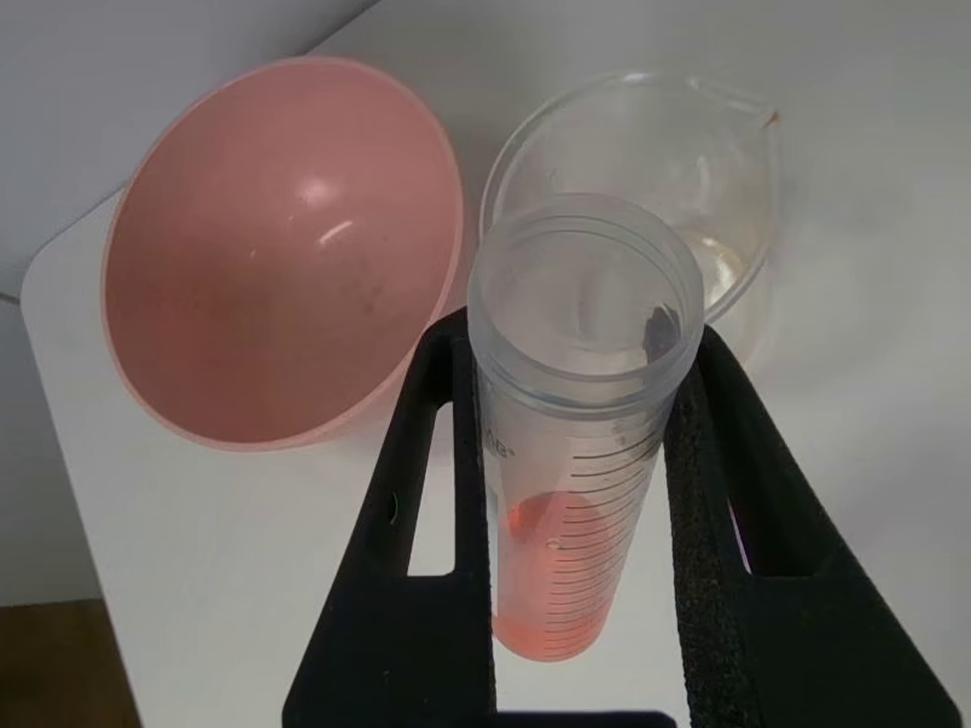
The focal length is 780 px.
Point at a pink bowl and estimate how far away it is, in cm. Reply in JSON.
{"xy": [290, 216], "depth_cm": 34.7}
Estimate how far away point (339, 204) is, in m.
0.346
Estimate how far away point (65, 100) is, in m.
0.351
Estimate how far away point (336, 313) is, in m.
0.343
